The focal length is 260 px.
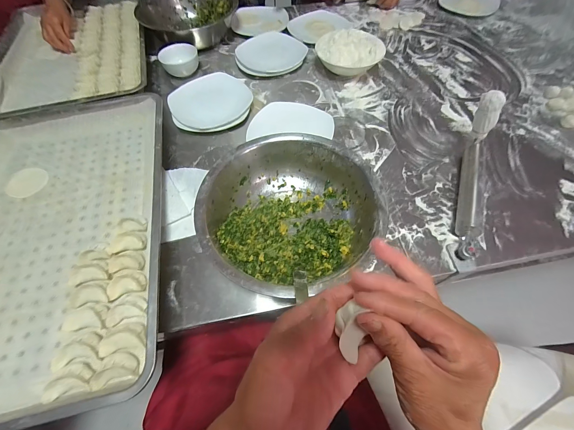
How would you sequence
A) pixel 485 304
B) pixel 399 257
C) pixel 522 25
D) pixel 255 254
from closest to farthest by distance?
pixel 399 257 < pixel 255 254 < pixel 522 25 < pixel 485 304

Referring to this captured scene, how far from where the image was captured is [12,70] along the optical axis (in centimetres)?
70.0

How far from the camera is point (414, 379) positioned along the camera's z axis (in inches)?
6.90

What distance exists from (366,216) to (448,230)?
0.17 metres

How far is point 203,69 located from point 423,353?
0.82 meters

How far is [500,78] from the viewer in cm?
67.9

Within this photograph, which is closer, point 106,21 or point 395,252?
point 395,252

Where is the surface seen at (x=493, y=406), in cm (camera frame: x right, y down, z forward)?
(35.6, 33.1, 44.5)

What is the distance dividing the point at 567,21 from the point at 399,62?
0.54 m

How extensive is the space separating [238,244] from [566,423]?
1.913 feet

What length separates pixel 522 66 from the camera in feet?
2.34

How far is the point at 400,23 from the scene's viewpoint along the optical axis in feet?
2.72

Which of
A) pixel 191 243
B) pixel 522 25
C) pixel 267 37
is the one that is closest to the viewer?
pixel 191 243

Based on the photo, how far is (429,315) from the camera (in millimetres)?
175

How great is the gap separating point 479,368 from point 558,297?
1406mm

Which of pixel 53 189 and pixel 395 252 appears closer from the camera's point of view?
pixel 395 252

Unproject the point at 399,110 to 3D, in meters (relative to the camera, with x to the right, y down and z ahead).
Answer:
(0.269, -0.251, 0.620)

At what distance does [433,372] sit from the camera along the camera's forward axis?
17.3 cm

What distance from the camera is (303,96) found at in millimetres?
664

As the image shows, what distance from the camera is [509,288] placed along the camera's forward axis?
1.19 meters

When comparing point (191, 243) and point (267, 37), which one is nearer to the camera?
point (191, 243)

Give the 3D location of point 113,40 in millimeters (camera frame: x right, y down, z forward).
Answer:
(-523, -528, 780)

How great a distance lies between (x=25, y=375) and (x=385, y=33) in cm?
112.7
